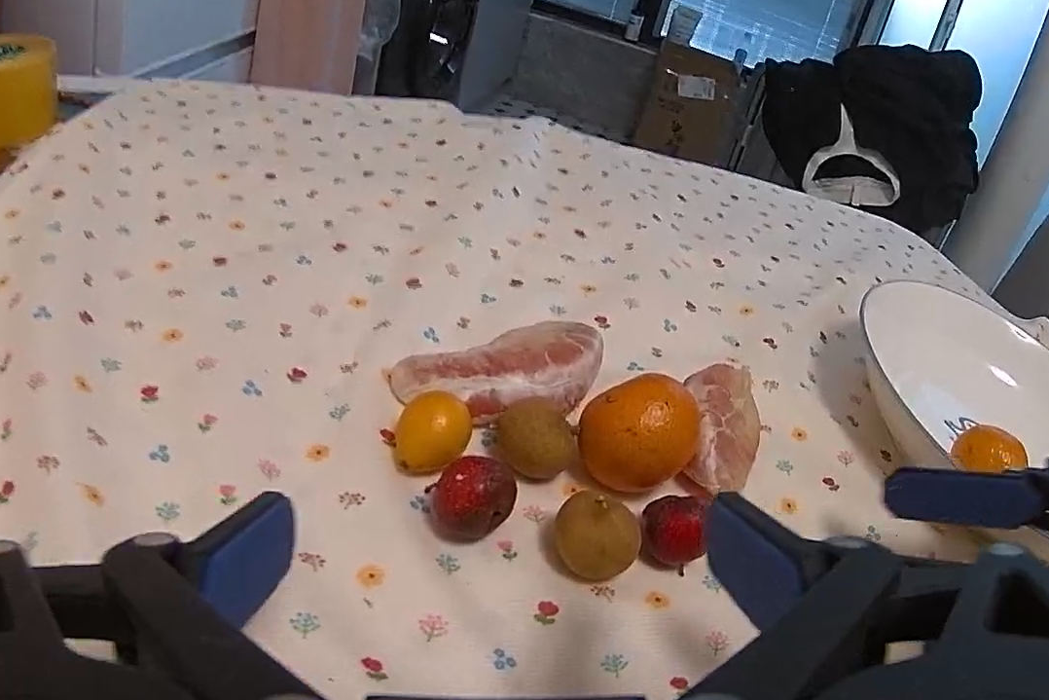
Question: If the orange seen at (637, 437) and the small yellow fruit seen at (432, 428) were both pushed rightward across the camera's view, which of the small yellow fruit seen at (432, 428) or the orange seen at (637, 437) would be in the lead? Format: JSON
Answer: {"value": "the orange"}

Question: To correct an aim that landed on the red fruit seen at (475, 490) when the orange seen at (637, 437) was the target, which way in the image should it move, left or right? Format: JSON
Answer: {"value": "right"}

Question: If the small yellow fruit seen at (432, 428) were knocked directly away from the brown kiwi-like fruit seen at (595, 525), would it slide toward the right or left edge of the picture? Format: JSON
Answer: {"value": "left"}

